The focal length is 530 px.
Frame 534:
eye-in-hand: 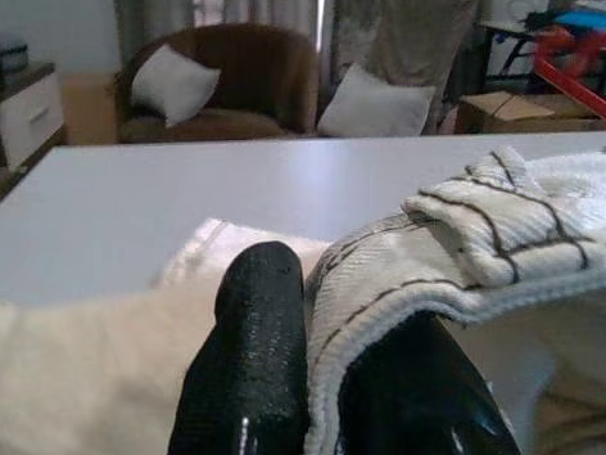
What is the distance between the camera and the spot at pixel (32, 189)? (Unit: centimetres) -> approx. 54.5 cm
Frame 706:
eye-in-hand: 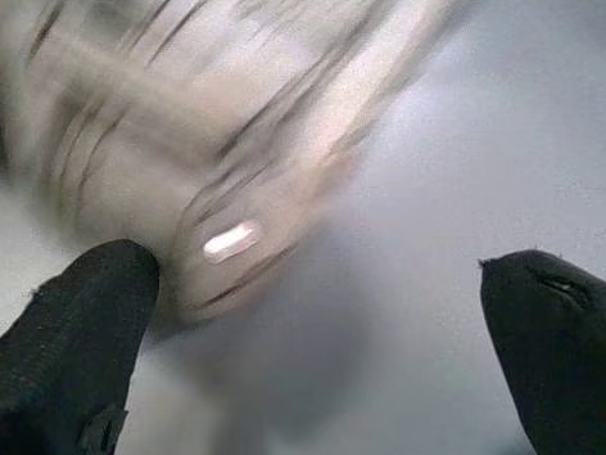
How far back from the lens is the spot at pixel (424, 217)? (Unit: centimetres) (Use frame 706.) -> approx. 18.5 cm
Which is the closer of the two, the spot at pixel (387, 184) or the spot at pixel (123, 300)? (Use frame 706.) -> the spot at pixel (123, 300)
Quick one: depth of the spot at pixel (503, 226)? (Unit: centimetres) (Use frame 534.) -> approx. 6.7 cm
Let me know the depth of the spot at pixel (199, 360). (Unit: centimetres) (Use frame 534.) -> approx. 6.4 cm
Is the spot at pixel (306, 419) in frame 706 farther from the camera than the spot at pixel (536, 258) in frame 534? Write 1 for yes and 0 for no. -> 1
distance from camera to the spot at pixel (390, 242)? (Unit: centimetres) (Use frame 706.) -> approx. 17.6 cm
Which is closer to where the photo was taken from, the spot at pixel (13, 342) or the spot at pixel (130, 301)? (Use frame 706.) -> the spot at pixel (13, 342)
